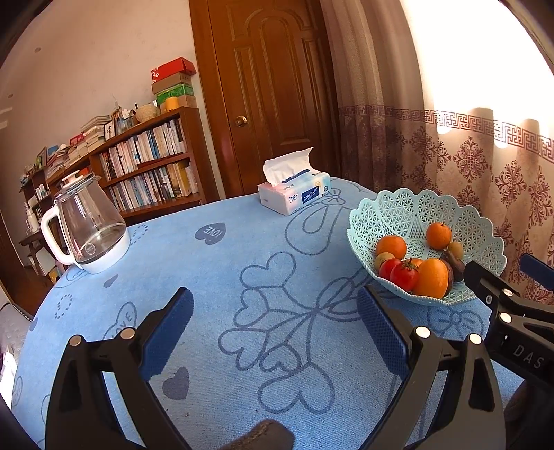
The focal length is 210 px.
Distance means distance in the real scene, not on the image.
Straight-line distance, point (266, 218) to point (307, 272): 16.8 cm.
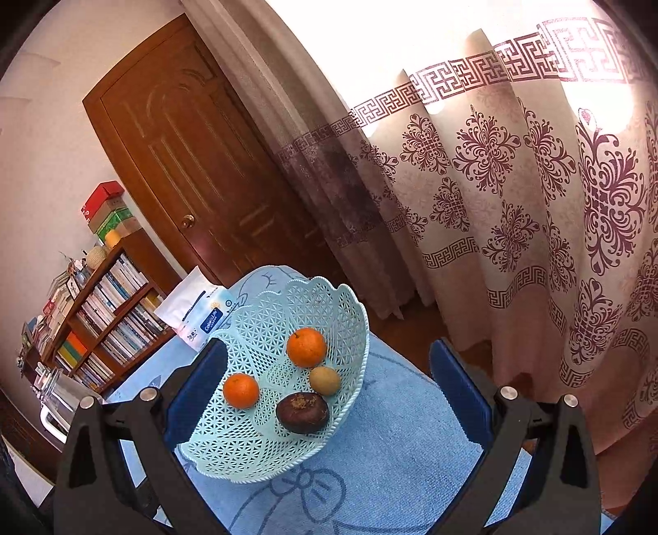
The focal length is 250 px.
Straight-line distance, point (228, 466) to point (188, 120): 142.7 cm.
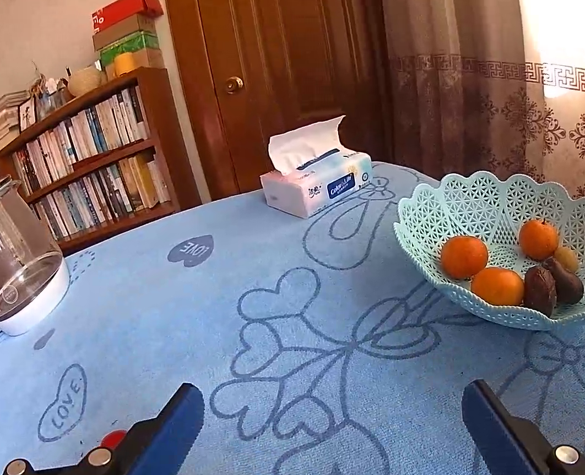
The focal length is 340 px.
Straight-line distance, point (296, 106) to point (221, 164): 38.3 cm.
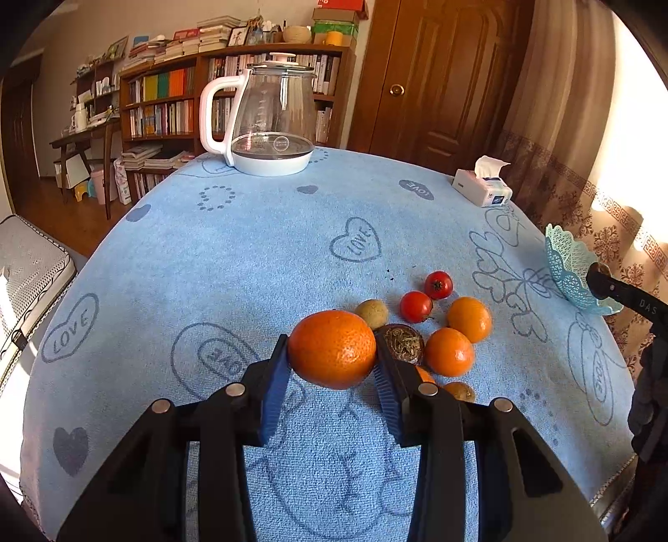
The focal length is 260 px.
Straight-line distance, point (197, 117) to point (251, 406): 167.4 cm.
